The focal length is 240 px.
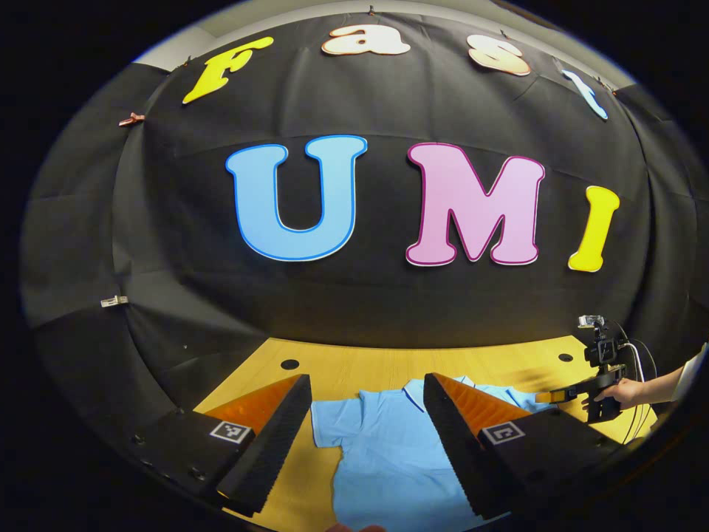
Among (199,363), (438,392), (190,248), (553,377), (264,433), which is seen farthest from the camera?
(199,363)

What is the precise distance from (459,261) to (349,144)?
38.8 cm

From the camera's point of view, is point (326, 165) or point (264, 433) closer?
point (264, 433)

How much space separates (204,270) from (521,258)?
86.3 cm

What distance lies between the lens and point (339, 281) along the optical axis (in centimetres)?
57.5

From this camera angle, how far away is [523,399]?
359mm

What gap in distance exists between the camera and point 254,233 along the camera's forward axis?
0.536m

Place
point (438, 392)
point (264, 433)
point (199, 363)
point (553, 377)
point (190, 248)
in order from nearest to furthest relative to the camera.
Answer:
point (264, 433) < point (438, 392) < point (553, 377) < point (190, 248) < point (199, 363)

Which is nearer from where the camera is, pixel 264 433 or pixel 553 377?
pixel 264 433

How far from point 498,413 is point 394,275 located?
1.572 feet

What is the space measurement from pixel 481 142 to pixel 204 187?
2.270ft

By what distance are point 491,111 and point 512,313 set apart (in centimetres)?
61.5

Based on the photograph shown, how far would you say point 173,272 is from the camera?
0.614 meters

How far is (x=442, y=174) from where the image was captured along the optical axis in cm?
45.3

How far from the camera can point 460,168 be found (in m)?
0.442

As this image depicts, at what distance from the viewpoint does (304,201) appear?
1.648ft

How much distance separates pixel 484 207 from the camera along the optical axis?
1.516 ft

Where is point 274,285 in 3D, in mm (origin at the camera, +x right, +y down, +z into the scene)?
(-212, 57, 603)

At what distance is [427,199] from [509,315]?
1.408 ft

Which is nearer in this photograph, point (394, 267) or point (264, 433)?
point (264, 433)

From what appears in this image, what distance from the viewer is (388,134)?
0.440 m

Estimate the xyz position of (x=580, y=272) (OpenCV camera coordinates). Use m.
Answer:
(0.654, 0.016, 0.458)

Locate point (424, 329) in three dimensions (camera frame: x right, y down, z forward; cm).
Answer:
(18.8, 19.8, 61.2)
